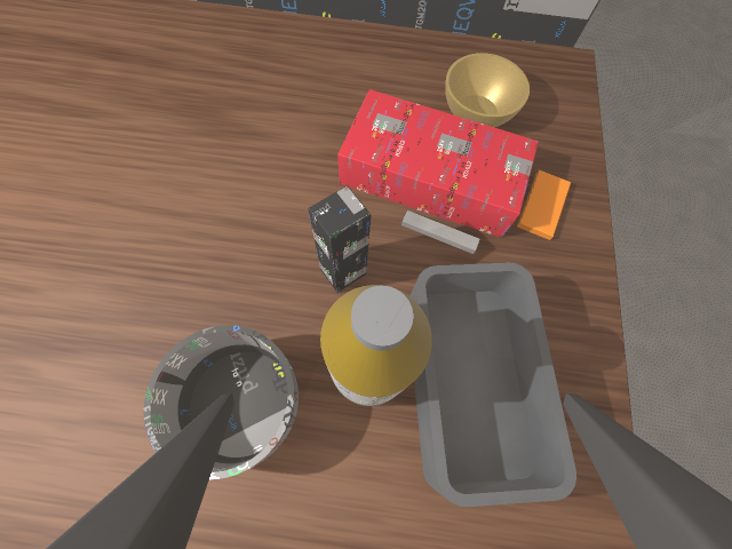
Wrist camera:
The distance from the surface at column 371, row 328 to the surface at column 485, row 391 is 0.19 m.
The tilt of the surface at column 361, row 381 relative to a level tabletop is 58°.
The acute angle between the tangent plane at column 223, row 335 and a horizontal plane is 87°.
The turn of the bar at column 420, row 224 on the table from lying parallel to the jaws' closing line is 24°.
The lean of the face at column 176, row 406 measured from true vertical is 7°.
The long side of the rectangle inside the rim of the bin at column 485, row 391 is 0.16 m.
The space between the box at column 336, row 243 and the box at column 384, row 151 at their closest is 0.07 m.
